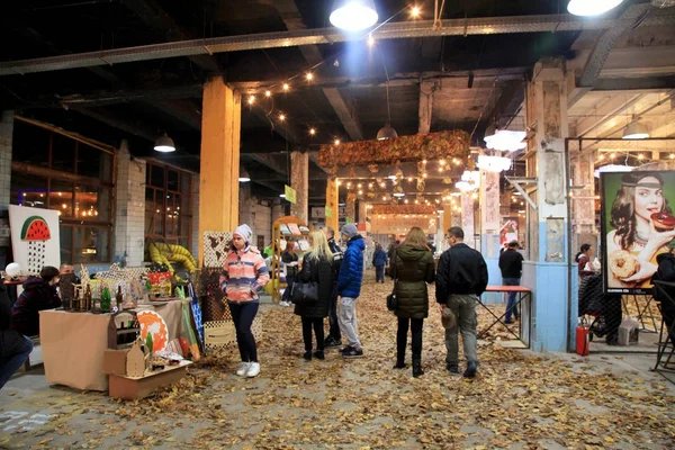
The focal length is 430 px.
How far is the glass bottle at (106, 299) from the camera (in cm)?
473.4
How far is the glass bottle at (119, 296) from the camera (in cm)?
493.4
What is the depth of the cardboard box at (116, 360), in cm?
440.2
